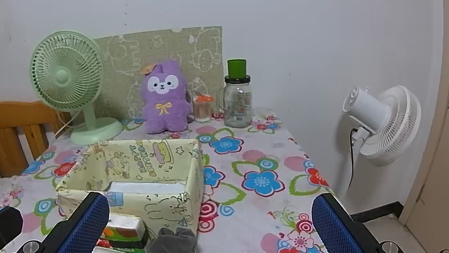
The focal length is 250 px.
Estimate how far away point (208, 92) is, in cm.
79.7
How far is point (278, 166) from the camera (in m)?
0.496
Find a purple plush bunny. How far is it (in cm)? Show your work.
Location: (164, 86)
Edge pixels: (143, 99), (185, 94)
Apparent size = √((185 - 143)² + (99 - 94)²) = 42 px
True size ≈ 12.2 cm
Distance = focal length · true size / apparent size = 250 · 12.2 / 42 = 72.6 cm
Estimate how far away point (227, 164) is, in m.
0.514
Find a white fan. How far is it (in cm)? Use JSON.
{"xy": [390, 118], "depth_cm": 62.9}
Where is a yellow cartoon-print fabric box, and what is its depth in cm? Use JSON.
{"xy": [115, 160], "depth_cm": 42.9}
